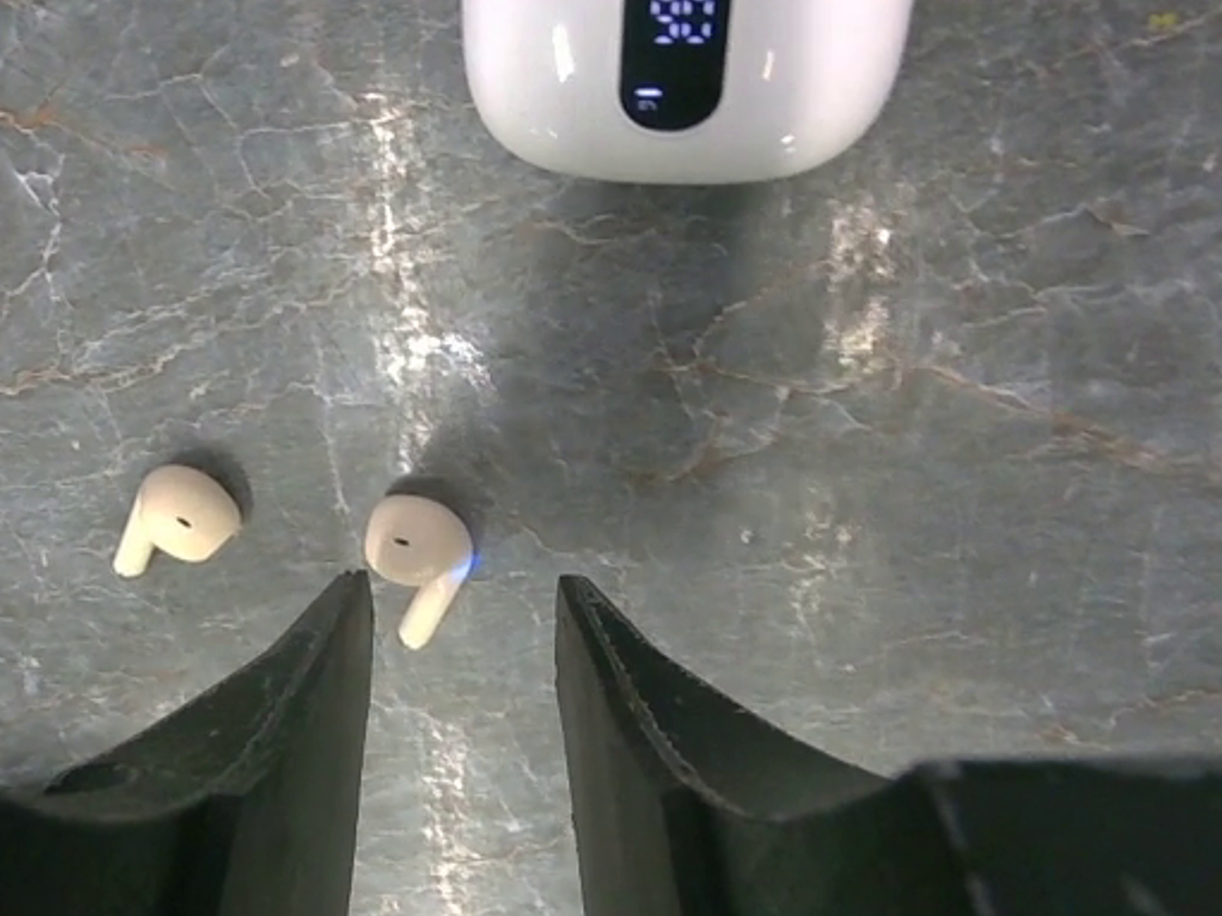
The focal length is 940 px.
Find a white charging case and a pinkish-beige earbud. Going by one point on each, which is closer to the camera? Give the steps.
White charging case: pixel (663, 34), depth ≈ 10.6 cm
Pinkish-beige earbud: pixel (185, 513), depth ≈ 16.2 cm
Comparison: 10.6 < 16.2
Closer: white charging case
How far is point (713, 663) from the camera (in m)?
0.17
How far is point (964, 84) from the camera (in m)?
0.12
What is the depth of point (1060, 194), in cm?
12.5
